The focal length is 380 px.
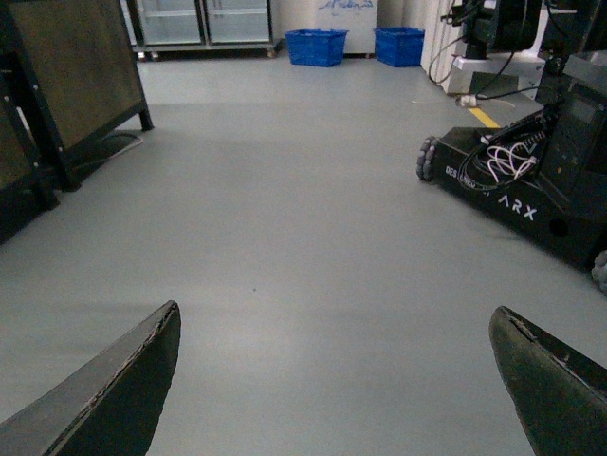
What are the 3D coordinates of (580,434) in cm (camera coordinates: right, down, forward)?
(5.2, 3.8, 7.1)

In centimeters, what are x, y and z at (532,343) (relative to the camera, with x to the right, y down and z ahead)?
(5.0, 2.4, 8.2)

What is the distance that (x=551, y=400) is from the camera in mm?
78

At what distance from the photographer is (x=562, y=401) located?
75 millimetres

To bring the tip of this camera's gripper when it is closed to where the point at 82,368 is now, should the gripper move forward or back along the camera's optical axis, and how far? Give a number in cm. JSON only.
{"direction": "back", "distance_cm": 2.7}

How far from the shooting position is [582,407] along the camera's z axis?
2.76 inches

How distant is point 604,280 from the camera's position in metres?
0.842

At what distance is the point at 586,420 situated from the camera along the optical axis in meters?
0.070

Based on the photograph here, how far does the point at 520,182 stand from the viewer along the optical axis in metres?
0.973

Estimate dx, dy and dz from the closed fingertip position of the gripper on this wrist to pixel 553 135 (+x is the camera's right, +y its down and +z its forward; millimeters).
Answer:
(577, -250, 776)

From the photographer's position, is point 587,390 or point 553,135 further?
point 553,135

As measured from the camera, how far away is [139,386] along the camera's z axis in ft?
0.256

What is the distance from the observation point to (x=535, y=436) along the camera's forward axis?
0.085 metres

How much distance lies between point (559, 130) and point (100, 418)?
1040 millimetres

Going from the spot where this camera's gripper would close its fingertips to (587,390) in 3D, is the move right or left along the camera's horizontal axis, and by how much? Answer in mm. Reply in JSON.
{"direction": "right", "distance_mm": 44}

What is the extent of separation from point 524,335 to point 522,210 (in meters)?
1.039

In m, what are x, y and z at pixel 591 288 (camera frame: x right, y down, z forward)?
(0.660, 0.128, 0.857)

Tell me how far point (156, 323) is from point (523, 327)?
0.277 feet

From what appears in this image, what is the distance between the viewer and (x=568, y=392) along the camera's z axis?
0.073 m

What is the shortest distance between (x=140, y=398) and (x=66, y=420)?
0.75 inches
